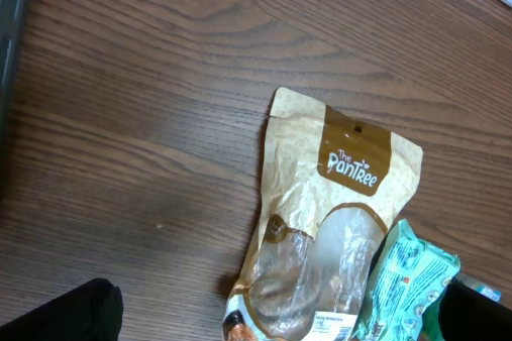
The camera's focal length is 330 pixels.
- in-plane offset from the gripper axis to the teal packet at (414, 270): Right: 12.6 cm and down: 13.1 cm.
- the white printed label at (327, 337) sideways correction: Right: 4.4 cm.
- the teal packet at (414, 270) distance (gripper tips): 24.2 cm.
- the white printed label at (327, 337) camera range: 27.3 cm.
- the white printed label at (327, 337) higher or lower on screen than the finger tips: Lower.
